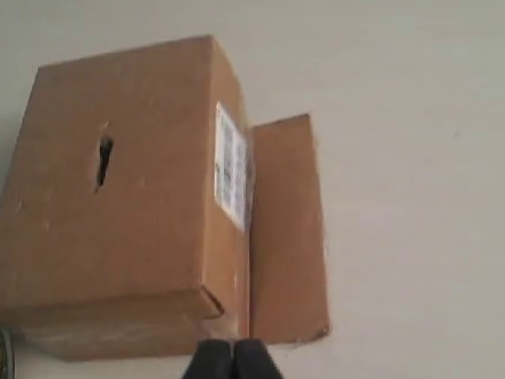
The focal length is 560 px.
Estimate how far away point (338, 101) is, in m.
0.466
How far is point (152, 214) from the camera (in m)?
0.313
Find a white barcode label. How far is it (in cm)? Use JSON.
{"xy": [228, 140], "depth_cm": 36.9}
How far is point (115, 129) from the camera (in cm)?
35.9
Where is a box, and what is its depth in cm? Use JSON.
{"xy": [117, 258], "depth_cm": 30.3}
